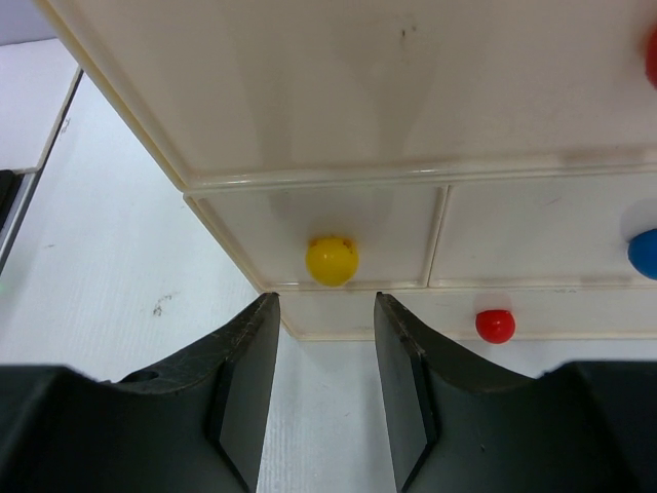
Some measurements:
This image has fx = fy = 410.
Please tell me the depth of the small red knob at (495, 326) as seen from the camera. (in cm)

20.1 cm.

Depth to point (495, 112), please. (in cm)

9.1 cm.

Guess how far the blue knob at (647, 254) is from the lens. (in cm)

13.4 cm.

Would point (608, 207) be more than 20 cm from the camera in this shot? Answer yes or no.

No.

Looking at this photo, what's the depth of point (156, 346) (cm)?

26.5 cm.

